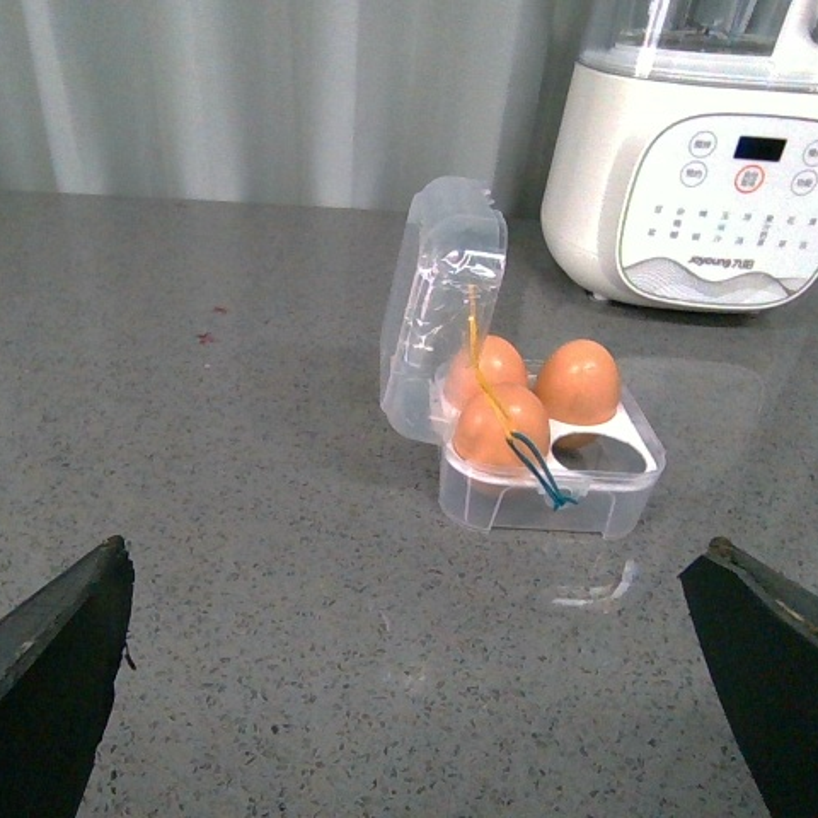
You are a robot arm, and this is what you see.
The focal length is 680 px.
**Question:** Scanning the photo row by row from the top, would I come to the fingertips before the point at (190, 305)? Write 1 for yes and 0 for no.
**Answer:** 0

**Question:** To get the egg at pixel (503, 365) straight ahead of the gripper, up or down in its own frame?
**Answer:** down

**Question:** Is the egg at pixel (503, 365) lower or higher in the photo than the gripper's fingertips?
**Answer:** higher

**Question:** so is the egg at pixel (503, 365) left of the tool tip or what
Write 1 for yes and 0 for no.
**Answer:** 0

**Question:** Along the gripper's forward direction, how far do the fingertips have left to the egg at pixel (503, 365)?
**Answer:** 8.5 in

